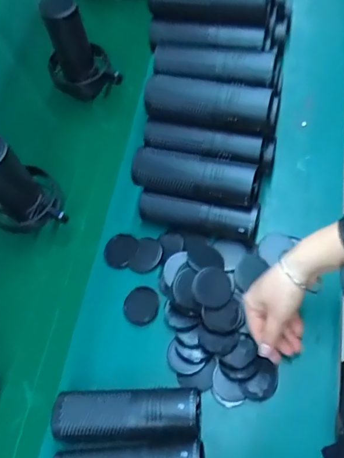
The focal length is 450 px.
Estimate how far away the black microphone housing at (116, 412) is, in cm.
51.9
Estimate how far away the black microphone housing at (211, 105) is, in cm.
58.8
